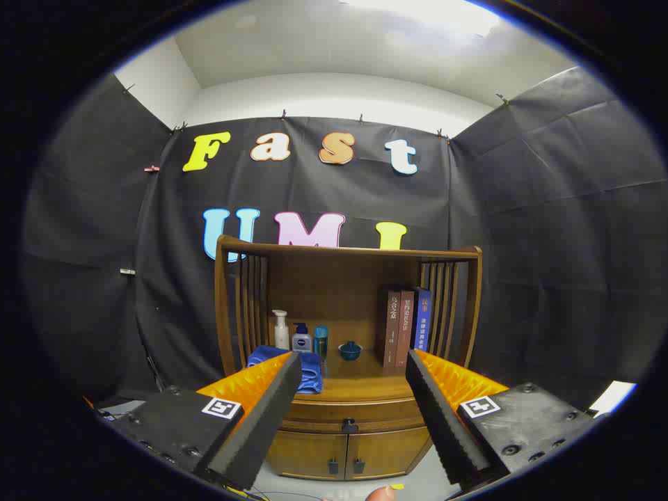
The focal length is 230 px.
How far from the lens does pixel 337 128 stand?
1267 millimetres

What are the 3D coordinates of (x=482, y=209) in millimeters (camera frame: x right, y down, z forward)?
(784, -266, 1014)

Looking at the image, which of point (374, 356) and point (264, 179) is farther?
point (264, 179)

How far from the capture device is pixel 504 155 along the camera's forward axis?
830 millimetres

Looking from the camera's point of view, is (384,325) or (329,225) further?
(329,225)

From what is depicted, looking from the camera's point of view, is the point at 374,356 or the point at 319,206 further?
the point at 319,206

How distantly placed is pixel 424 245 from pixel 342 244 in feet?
1.431

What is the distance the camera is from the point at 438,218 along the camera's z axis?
1181 millimetres

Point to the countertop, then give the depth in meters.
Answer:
(355, 385), 0.472 meters

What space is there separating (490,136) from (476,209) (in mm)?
536

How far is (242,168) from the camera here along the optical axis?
1.162 metres

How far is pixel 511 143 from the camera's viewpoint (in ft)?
2.511

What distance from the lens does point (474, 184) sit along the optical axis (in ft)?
3.537

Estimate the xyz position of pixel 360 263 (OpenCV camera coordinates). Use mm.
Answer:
(89, 49, 759)

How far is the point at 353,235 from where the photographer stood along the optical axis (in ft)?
3.735

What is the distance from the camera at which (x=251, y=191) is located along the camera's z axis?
1.148 m

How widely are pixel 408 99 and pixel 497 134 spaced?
2.902 feet

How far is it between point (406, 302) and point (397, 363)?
217 millimetres
